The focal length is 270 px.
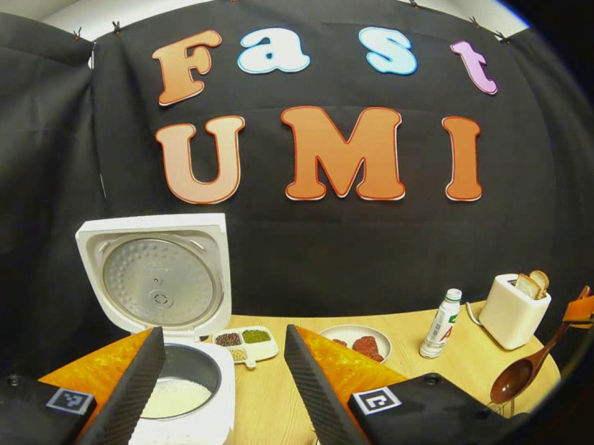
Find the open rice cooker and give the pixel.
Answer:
(181,411)

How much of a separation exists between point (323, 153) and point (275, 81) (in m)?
0.299

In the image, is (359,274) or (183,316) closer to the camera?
(183,316)

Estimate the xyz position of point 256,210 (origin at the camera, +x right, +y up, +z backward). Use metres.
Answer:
(-0.122, 0.042, -0.800)

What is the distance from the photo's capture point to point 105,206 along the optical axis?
85.1cm

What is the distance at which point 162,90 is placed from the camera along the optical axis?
0.757m

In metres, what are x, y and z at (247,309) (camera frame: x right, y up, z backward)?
(-0.159, -0.348, -0.869)

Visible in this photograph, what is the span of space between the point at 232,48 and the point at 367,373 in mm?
987

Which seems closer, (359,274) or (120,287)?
(120,287)

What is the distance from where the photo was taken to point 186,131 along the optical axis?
2.549 ft

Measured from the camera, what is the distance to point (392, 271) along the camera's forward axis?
0.787 m

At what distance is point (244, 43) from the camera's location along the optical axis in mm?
693

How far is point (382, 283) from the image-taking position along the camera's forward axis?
798 mm

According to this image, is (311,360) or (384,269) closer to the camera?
(311,360)

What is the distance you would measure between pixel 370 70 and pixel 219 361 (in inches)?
35.65

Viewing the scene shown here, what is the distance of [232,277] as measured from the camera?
33.46 inches

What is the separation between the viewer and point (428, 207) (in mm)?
736

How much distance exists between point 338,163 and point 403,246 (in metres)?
0.341
